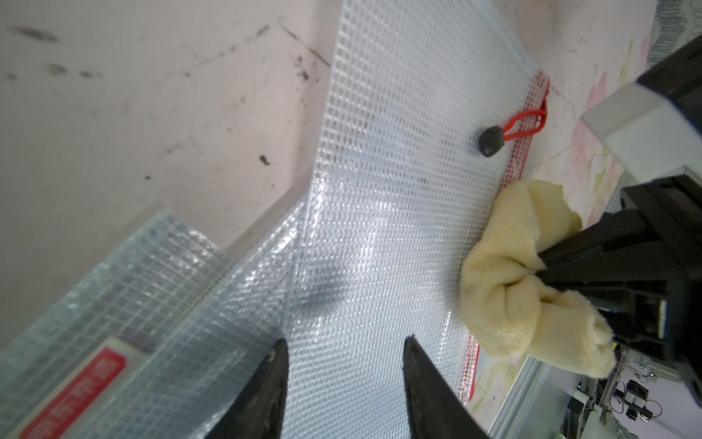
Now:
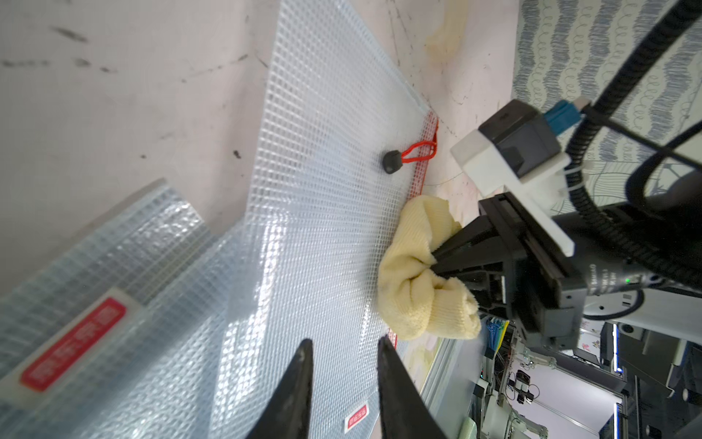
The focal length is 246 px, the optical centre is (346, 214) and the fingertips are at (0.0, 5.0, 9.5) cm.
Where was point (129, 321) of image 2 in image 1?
[131, 372]
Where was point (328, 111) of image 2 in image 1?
[406, 78]
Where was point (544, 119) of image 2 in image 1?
out of view
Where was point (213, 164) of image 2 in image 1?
[235, 176]
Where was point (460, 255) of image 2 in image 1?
[585, 262]
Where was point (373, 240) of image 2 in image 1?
[459, 236]
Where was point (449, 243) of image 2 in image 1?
[567, 244]
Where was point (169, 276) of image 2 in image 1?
[180, 316]
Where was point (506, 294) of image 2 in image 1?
[666, 326]
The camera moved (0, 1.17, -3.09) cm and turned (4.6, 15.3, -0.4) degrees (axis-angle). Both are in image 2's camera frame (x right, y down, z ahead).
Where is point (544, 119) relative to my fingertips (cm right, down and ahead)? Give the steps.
Same point in image 1: out of view, so can't triangulate
Depth by eye ≈ 13.7 cm
Right of the camera ≈ 11.1 cm
Down from the camera ≈ -4.9 cm
Offset = (right, down, depth) - fingertips = (11.1, -4.9, 13.7) - (0.0, 5.0, 9.5) = (11.1, -9.9, 4.2) cm
Between the fingers? no
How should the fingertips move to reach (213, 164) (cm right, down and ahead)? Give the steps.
Same point in image 1: (235, 176)
Lens distortion: small
Corrected for the turn = (235, 176) rotated by (-4.6, -15.3, 0.4) degrees = (145, 190)
Shift in x = 145 - 213 = -68 px
Pixels from centre = 145 - 346 = -201 px
Depth = (focal length * move right - pixels from centre * move ahead) / shift = (246 * 0 - (-201) * (-3.09)) / (-68) = (0 - 621.09) / (-68) = -621.09 / (-68) = 9.1 cm
Right of the camera ≈ -5.0 cm
Down from the camera ≈ -1.7 cm
Offset = (right, down, depth) - fingertips = (-5.0, -1.7, 9.1) - (0.0, 5.0, 9.5) = (-5.0, -6.7, -0.4) cm
Between the fingers? no
